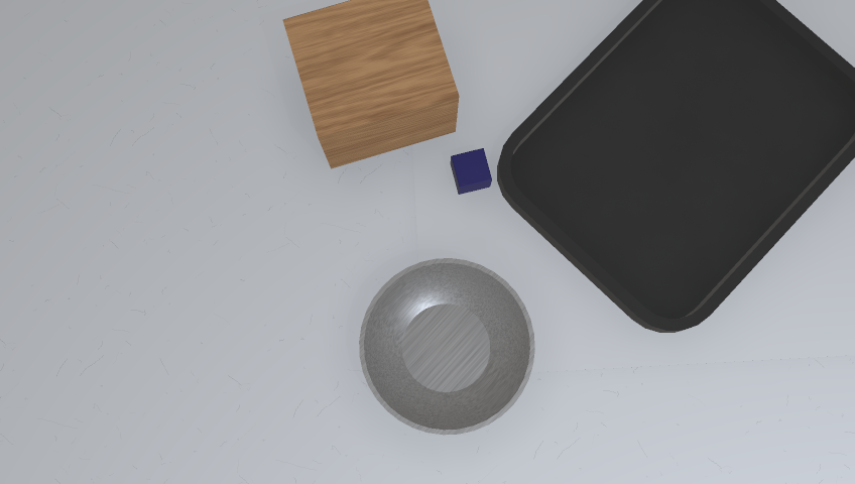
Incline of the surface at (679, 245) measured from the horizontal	0°
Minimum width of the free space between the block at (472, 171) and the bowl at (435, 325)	0.049 metres
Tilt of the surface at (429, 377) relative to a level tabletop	0°
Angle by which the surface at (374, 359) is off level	59°
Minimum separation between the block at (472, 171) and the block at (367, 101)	0.020 metres
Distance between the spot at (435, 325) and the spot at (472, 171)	0.102 metres
